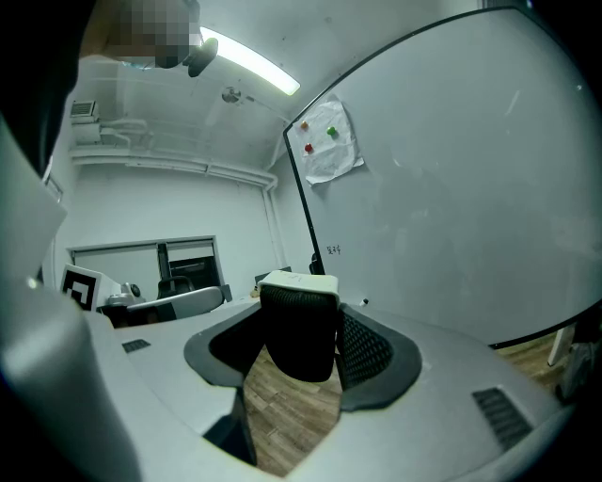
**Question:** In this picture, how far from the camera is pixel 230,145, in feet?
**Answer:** Pixel 230,145 sits about 7.8 feet away.

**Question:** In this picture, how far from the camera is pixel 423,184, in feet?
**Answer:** Pixel 423,184 sits about 0.8 feet away.

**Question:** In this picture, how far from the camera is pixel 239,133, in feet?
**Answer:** Pixel 239,133 sits about 7.1 feet away.

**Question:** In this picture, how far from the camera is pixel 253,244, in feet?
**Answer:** Pixel 253,244 sits about 8.4 feet away.

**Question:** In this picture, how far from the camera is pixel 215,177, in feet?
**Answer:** Pixel 215,177 sits about 7.4 feet away.

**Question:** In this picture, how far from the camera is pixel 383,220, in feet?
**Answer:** Pixel 383,220 sits about 1.1 feet away.

